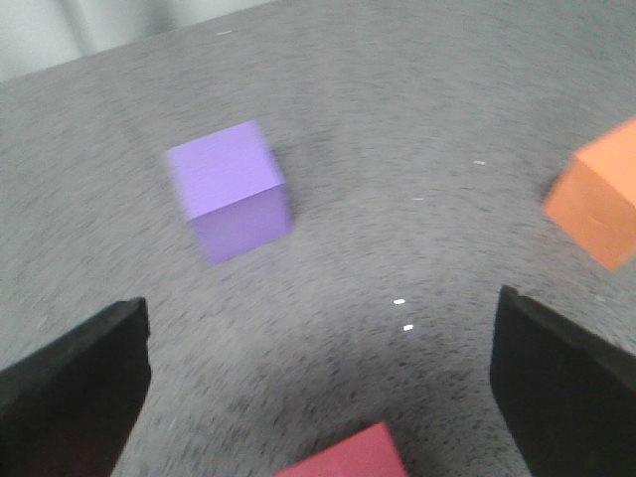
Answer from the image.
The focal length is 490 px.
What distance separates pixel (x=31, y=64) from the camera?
0.465 m.
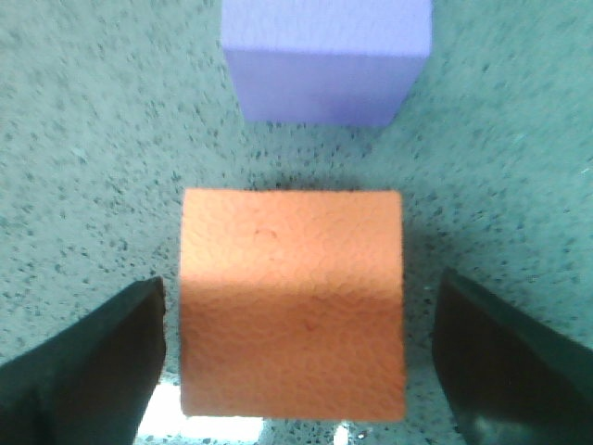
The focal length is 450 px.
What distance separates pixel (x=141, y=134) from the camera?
0.192 m.
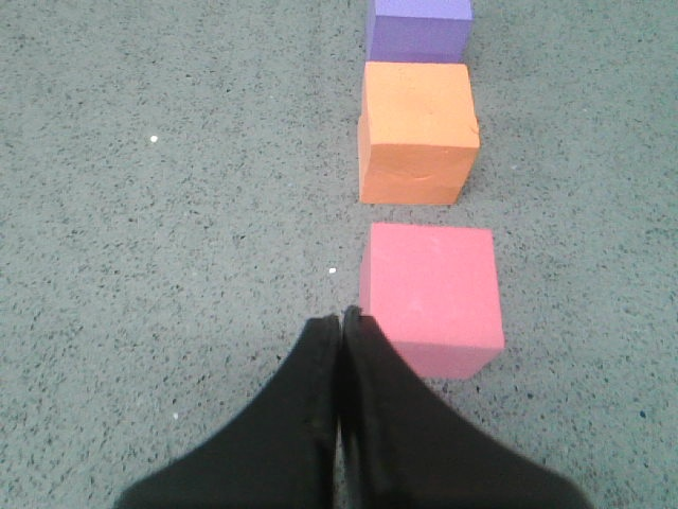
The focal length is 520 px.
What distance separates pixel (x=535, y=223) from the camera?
0.329 m.
